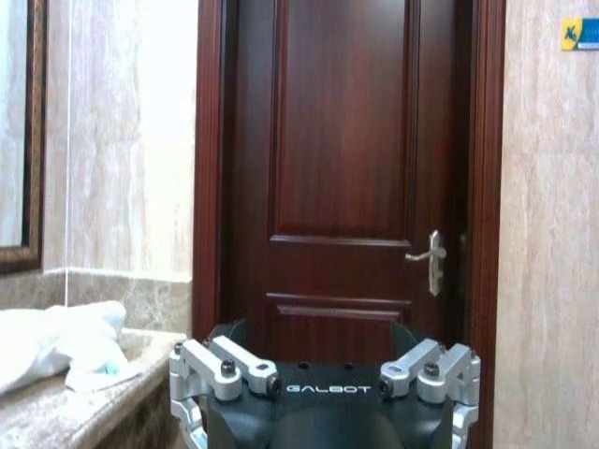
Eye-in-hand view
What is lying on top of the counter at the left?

a crumpled white cloth

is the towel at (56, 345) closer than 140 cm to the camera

Yes.

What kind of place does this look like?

It looks like a bathroom or washroom with stone-like walls and a closed dark wooden door.

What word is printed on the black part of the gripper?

GALBOT

